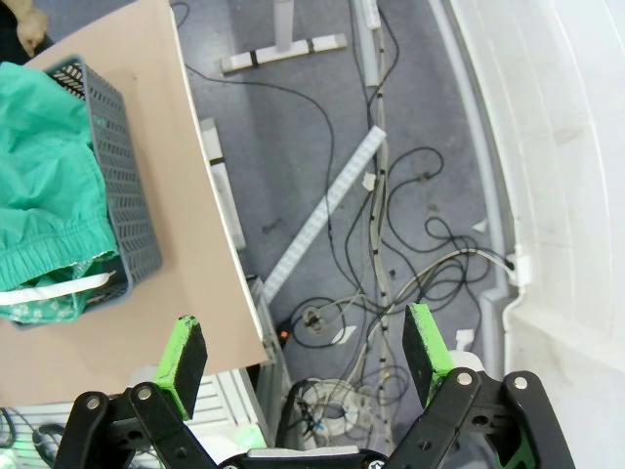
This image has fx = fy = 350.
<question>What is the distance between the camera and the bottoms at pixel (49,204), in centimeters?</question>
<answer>Depth: 27 centimetres.</answer>
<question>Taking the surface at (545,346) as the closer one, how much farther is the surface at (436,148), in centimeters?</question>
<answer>That's about 29 centimetres.</answer>
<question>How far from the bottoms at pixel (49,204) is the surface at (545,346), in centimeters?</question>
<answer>Straight line: 142 centimetres.</answer>
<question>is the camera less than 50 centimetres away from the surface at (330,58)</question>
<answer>no</answer>
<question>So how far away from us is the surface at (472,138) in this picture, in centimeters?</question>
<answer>I'd say 136 centimetres.</answer>
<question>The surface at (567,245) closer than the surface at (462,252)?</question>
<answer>yes</answer>
